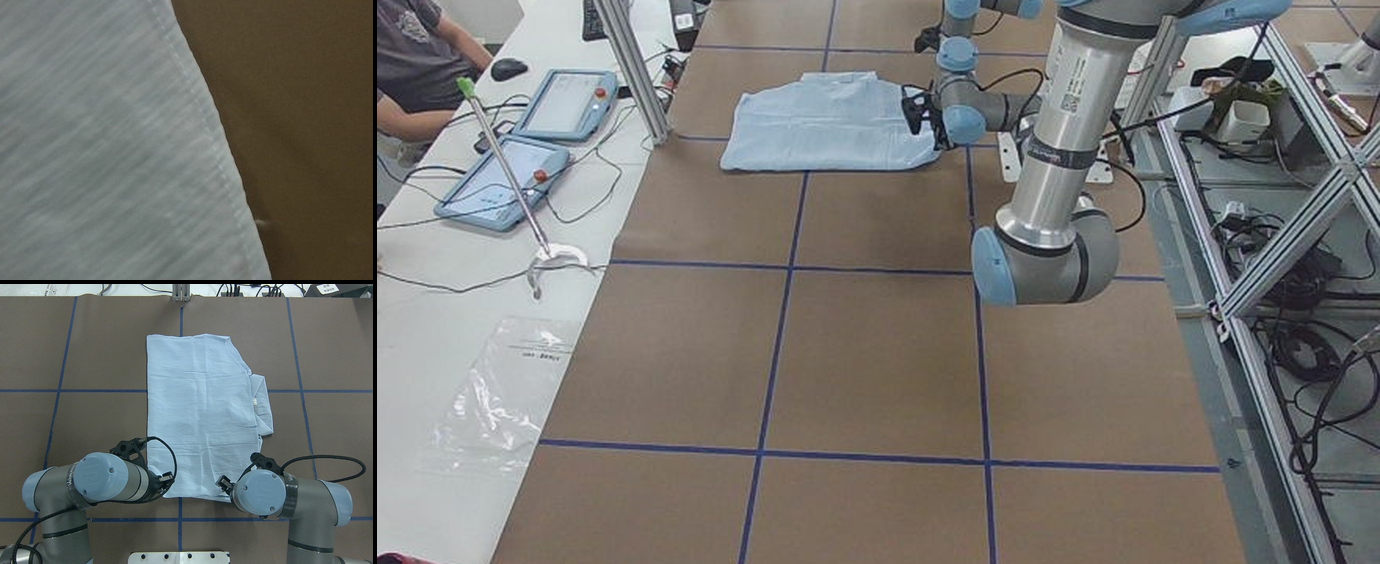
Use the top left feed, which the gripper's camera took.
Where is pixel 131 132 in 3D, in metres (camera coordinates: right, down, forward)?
(-0.020, -0.002, 0.144)

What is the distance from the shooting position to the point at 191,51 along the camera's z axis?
14.9cm

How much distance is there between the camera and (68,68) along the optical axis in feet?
0.48

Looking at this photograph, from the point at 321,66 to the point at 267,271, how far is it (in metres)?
0.08

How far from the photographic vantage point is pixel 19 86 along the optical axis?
5.70 inches

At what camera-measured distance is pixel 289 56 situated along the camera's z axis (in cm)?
15.0

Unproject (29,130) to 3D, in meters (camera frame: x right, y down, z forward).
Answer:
(-0.056, -0.003, 0.143)

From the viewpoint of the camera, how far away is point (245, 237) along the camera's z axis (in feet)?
0.47

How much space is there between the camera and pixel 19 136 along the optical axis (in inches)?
5.63

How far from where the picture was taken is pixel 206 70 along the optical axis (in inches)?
5.85

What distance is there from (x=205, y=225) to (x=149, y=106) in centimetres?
4.7

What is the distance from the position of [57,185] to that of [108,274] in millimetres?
36

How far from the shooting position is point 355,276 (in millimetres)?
143

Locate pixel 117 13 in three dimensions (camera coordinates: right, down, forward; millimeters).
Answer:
(-26, -47, 149)

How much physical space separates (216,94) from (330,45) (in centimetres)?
4.8

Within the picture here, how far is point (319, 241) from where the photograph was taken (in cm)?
14.4

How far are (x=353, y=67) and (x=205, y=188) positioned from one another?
7.2 centimetres

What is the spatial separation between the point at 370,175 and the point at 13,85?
0.13 meters
